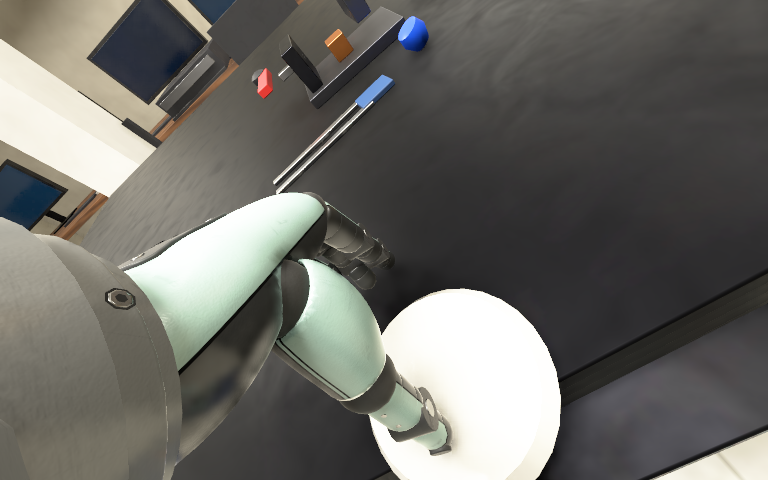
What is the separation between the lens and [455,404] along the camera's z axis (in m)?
0.15

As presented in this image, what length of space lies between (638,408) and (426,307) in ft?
0.39

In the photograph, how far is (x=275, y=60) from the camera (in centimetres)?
89.8

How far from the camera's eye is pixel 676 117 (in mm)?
179

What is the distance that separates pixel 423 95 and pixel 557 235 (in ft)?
0.76

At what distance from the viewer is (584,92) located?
0.23 meters

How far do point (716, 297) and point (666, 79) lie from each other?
0.14 metres

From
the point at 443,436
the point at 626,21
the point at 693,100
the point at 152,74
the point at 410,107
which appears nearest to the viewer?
the point at 443,436

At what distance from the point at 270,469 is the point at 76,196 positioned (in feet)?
21.59

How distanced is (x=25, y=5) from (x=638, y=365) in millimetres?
5806

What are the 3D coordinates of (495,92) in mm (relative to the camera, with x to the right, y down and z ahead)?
(97, -129, 280)

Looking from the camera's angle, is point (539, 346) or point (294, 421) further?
point (294, 421)

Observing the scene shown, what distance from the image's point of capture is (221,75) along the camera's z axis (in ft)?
7.81

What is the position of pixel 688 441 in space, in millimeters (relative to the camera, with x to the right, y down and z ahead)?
(142, 94, 149)

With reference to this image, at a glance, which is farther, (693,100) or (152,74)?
(152,74)

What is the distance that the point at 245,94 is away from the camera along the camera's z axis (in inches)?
35.03

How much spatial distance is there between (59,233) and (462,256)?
4309mm

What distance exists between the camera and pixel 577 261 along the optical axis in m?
0.17

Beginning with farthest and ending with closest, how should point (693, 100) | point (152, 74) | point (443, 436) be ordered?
point (152, 74) → point (693, 100) → point (443, 436)

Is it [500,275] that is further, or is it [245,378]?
[500,275]

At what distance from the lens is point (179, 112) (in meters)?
2.47

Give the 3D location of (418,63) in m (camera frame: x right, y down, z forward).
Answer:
(0.042, -0.215, 0.392)

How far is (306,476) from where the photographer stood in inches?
7.63
